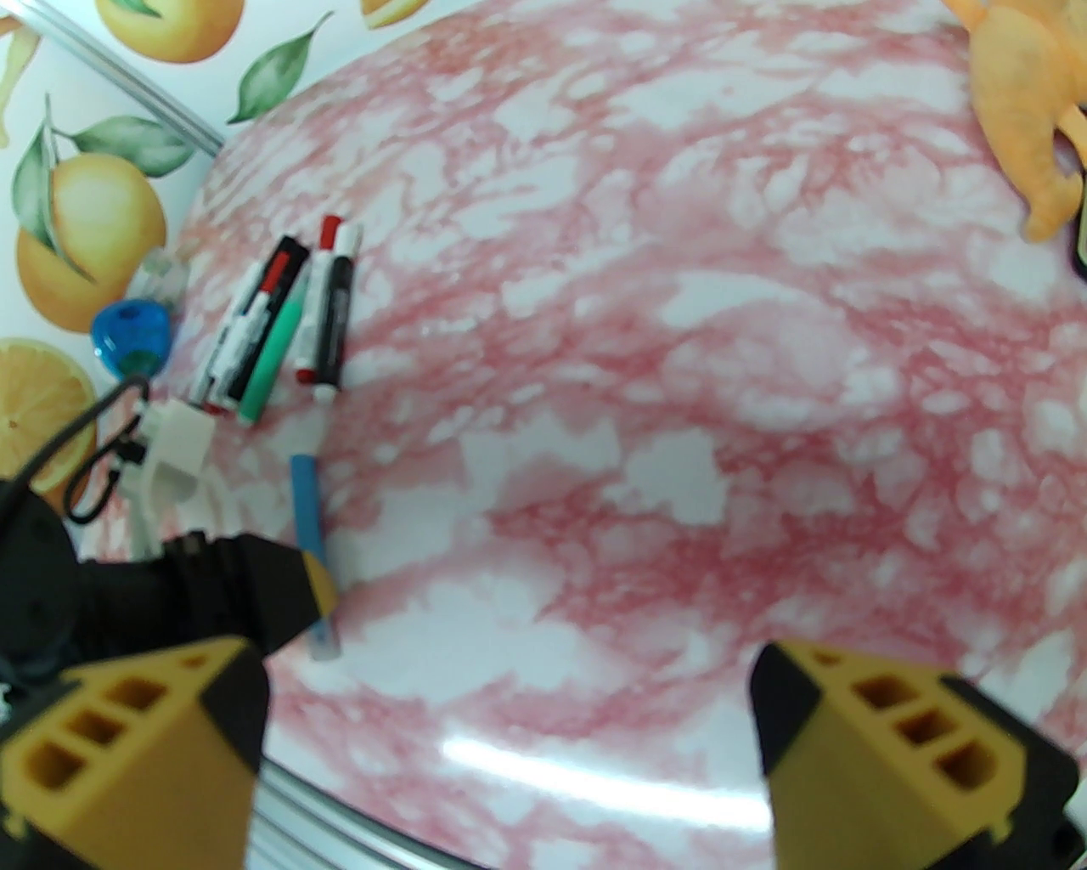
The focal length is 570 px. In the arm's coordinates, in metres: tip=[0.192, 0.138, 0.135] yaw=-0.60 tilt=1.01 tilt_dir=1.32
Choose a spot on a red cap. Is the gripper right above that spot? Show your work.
Red cap: at (330, 230)
Spot straight below the gripper: (687, 665)
Error right in the picture ≈ -0.220 m
Error up in the picture ≈ 0.306 m
Picture right, in the arm's axes = (cos(yaw), sin(yaw)) = (cos(-0.60), sin(-0.60)) = (0.825, -0.565)
Picture up, in the arm's axes = (-sin(yaw), cos(yaw)) = (0.565, 0.825)
Move = error right · picture right + error up · picture up = -0.220 · (0.825, -0.565) + 0.306 · (0.565, 0.825) = (-0.009, 0.377) m
Goal = tip + move = (0.192, 0.138) + (-0.009, 0.377) = (0.183, 0.515) m
Distance to move = √((-0.009)² + 0.377²) = 0.377 m
Lined up (within 0.02 m)? 0.377 ≥ 0.02, so no
